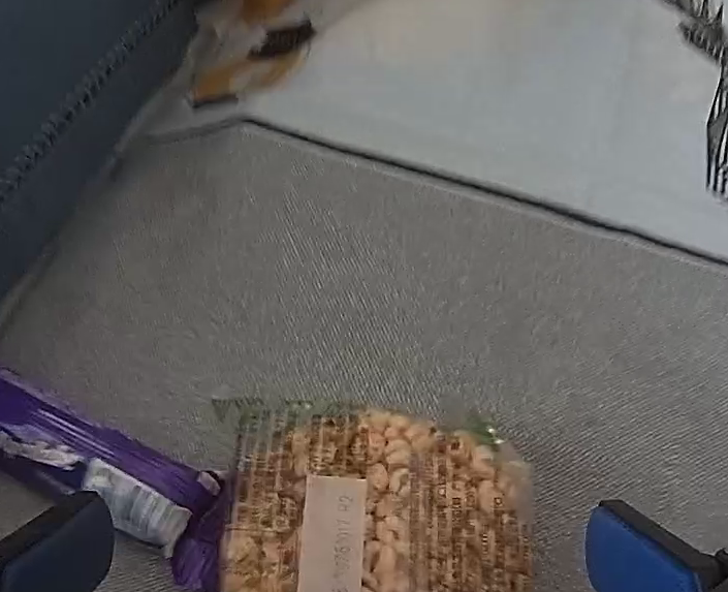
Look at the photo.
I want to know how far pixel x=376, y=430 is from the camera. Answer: ~17.9 cm
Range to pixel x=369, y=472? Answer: ~17.2 cm
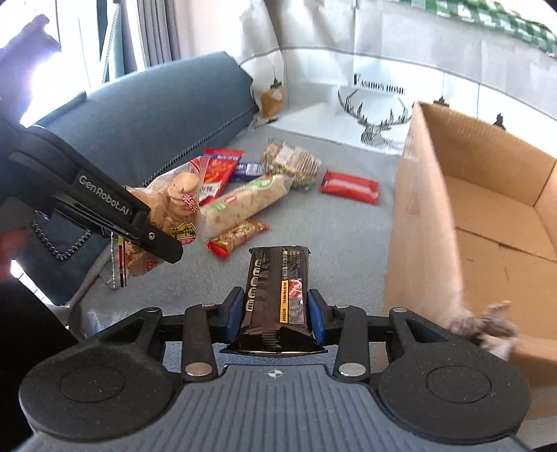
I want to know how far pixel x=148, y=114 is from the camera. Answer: ~28.6 cm
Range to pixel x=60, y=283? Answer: ~20.2 cm
